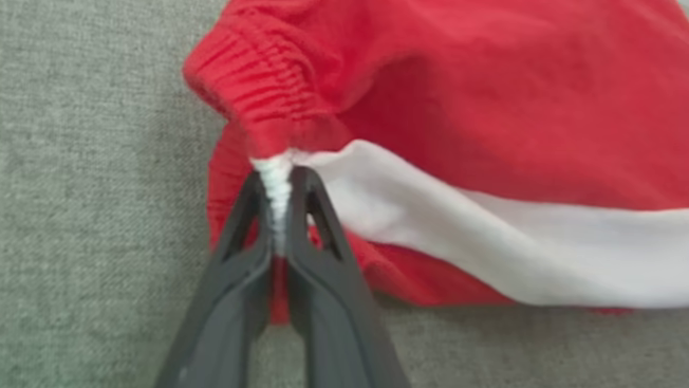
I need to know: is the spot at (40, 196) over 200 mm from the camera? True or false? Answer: false
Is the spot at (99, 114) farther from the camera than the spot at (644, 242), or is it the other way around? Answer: the spot at (644, 242)
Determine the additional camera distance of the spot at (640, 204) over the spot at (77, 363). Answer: 65 mm
